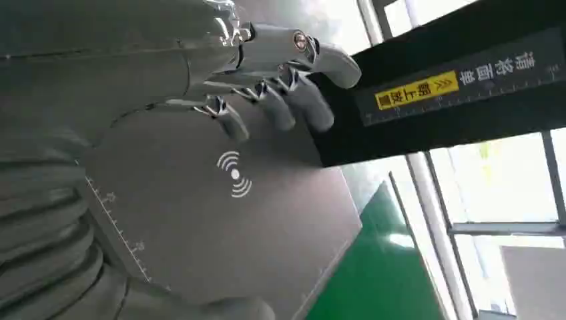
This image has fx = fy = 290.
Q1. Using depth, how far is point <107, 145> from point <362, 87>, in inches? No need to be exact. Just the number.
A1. 11

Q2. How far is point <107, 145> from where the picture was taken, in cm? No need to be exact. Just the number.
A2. 23

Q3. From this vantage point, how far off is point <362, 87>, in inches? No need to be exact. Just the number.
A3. 15

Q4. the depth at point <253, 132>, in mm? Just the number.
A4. 362

